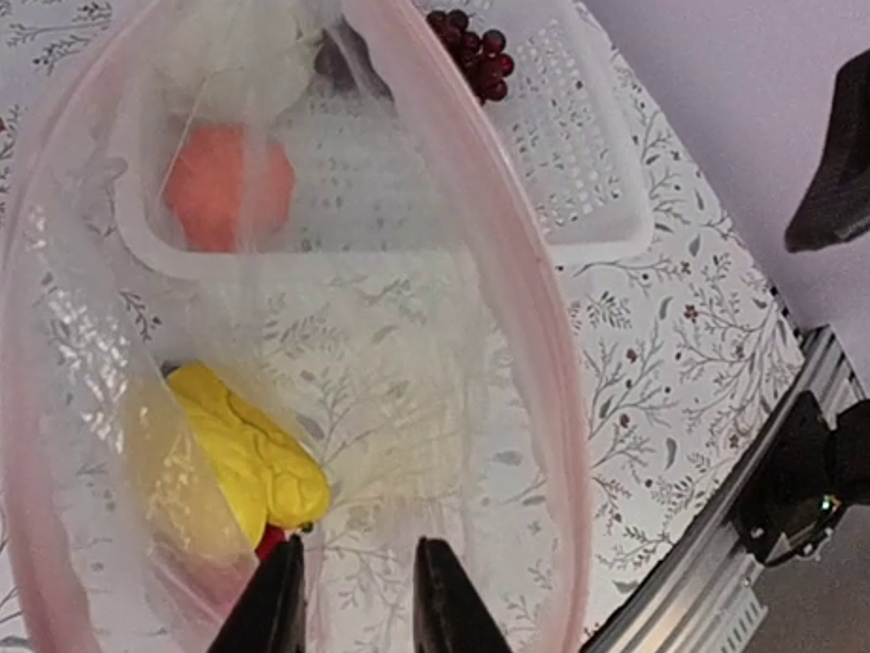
Could you work out how far sideways the hand must move to line up with the white lattice basket at [559, 123] in millimeters? No need to be exact. Leave out the unit. Use signs: + is right. +151
Compute the distance along the gripper's forward axis from the finger tips to the white lattice basket at [559, 123]. [millimeters] No need to be exact. Leave out the unit. 399
